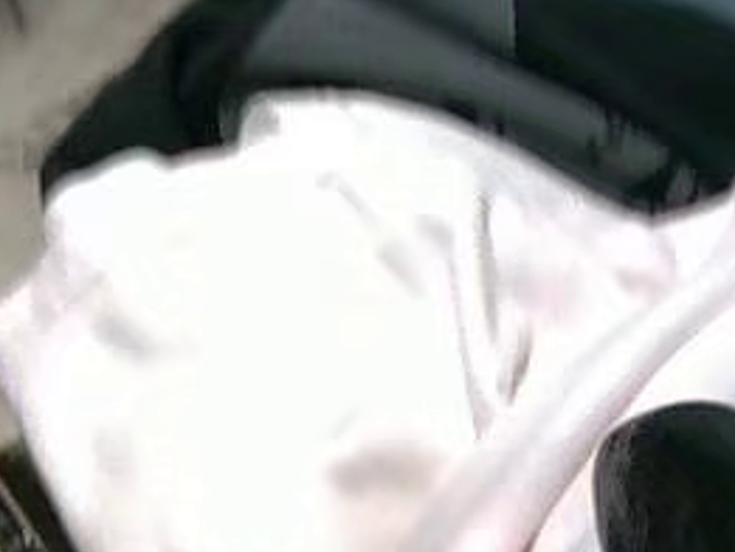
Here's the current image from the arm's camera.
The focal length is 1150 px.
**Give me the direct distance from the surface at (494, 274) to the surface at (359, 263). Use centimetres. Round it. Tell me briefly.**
As the crow flies, the surface at (494, 274) to the surface at (359, 263) is 3 centimetres.

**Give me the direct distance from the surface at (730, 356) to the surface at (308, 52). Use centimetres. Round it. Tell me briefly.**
As the crow flies, the surface at (730, 356) to the surface at (308, 52) is 13 centimetres.

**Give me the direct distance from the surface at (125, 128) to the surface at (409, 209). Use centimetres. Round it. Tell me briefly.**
As the crow flies, the surface at (125, 128) to the surface at (409, 209) is 8 centimetres.

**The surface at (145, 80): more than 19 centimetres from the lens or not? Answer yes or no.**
yes

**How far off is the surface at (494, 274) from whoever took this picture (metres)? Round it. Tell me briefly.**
The surface at (494, 274) appears at a camera distance of 0.25 metres.

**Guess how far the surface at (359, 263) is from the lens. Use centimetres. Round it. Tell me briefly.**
Along the camera's viewing axis, the surface at (359, 263) is 25 centimetres out.

